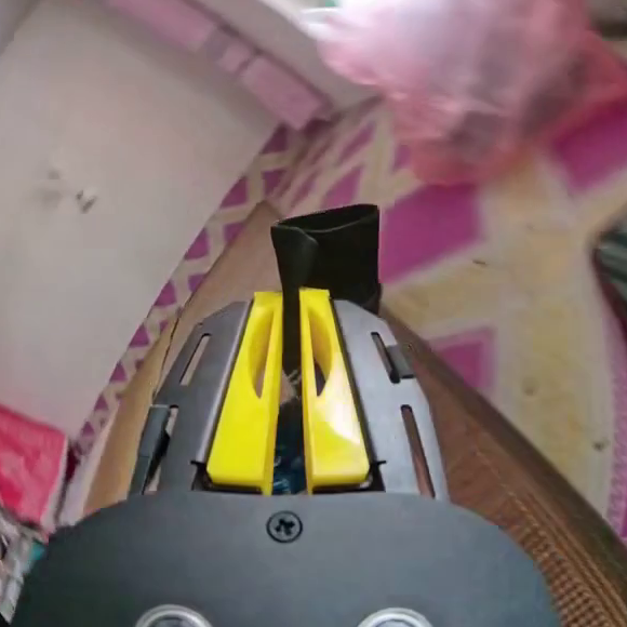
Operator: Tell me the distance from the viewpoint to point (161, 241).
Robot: Around 199.5 cm.
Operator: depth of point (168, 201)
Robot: Close to 192.9 cm.
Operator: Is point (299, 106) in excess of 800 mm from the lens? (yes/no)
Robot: yes
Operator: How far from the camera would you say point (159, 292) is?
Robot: Roughly 209.0 cm.
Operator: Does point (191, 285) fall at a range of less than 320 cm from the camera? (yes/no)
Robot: yes
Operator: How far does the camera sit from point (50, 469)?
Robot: That's 197.6 cm.
